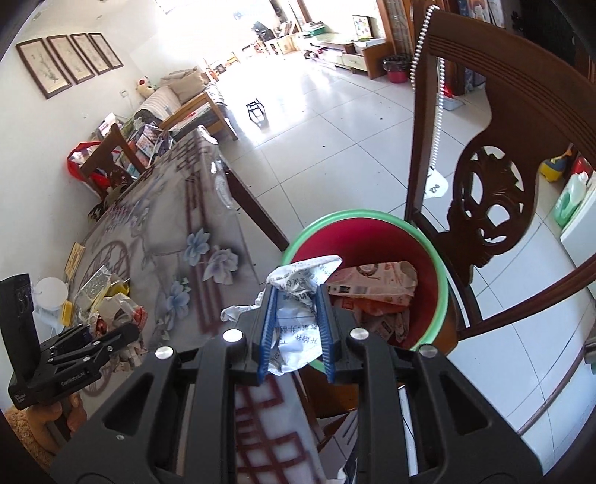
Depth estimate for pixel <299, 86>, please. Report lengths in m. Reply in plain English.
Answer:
Somewhere near 2.33 metres.
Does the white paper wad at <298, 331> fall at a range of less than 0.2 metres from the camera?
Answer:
Yep.
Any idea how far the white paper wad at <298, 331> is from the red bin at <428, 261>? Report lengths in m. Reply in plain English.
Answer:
Just about 0.26 metres.
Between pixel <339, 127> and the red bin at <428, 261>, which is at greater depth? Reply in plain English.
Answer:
Pixel <339, 127>, I'd say.
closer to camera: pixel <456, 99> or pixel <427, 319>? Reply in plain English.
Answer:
That would be pixel <427, 319>.
